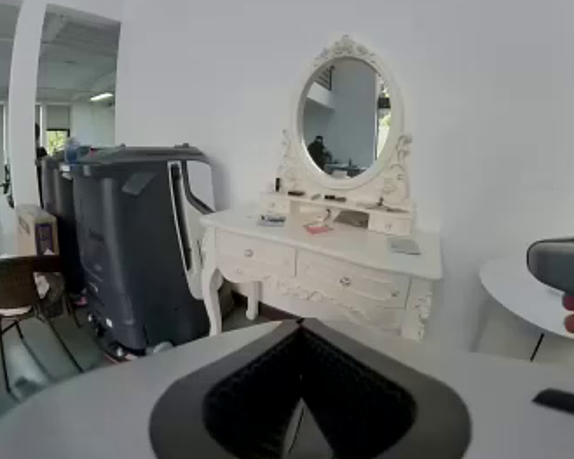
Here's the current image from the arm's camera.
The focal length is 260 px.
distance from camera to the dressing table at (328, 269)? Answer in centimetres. About 89.5 centimetres
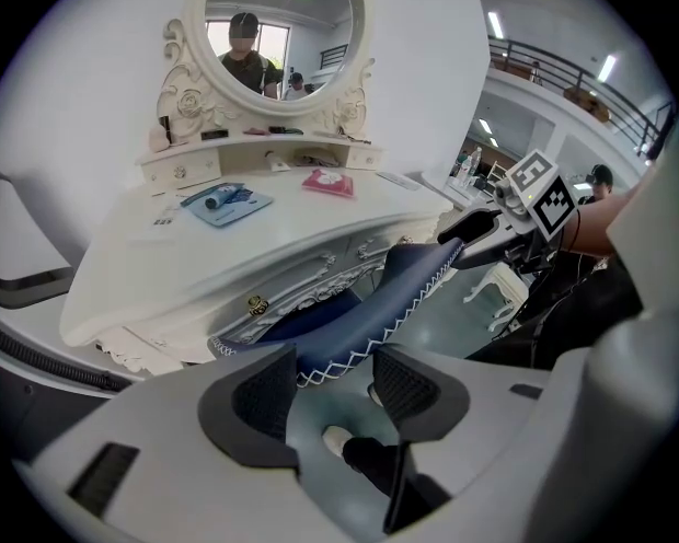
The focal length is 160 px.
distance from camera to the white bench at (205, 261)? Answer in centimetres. About 15.9 centimetres
